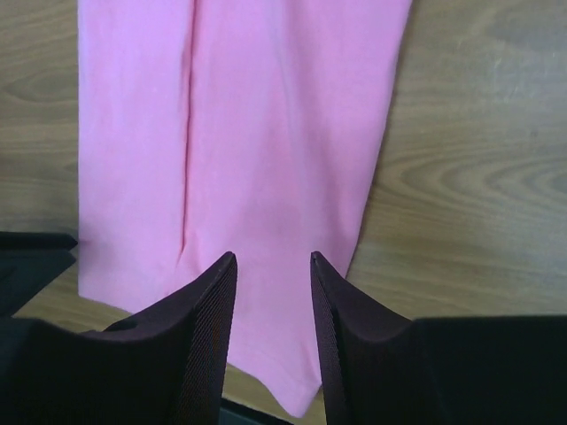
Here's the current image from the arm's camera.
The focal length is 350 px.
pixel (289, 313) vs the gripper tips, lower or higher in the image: lower
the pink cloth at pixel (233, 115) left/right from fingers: 1 in to the left
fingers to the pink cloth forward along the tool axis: 4 in
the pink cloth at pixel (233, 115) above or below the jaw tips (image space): above
